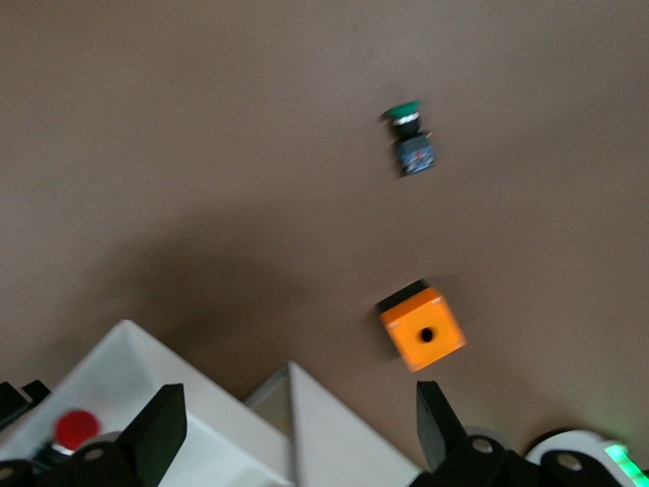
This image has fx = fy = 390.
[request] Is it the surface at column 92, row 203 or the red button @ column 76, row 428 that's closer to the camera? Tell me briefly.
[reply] The red button @ column 76, row 428 is the nearer one.
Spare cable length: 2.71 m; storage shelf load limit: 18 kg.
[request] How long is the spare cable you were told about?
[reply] 2.71 m
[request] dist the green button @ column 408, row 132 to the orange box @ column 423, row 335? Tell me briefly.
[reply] Around 0.248 metres, point to point.
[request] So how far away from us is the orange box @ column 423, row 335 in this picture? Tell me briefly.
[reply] Depth: 0.492 metres.
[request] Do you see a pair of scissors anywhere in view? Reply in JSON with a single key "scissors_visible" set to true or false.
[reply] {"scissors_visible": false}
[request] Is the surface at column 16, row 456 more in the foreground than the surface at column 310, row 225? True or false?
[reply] true
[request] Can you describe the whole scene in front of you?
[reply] I'm looking at a plain brown surface with soft shadows on it. An orange block with a black side lies right of centre, and a small part with a green cap is further up. White angled walls and a red round piece are at the lower left, and black gripper parts and a glowing green strip are along the bottom.
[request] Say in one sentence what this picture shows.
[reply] A brown surface holds an orange block with a dark hole, a small switch-like part with a green cap, and a white container with a red round piece in it, with black gripper parts along the bottom edge.
